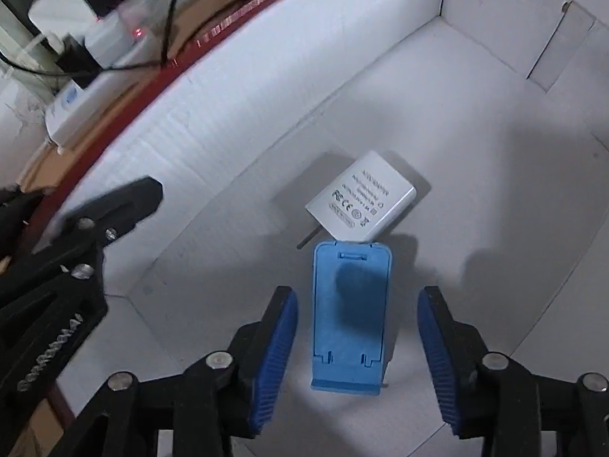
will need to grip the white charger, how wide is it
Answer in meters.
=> 0.045 m
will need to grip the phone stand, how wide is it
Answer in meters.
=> 0.035 m
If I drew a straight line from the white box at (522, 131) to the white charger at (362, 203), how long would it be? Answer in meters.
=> 0.117 m
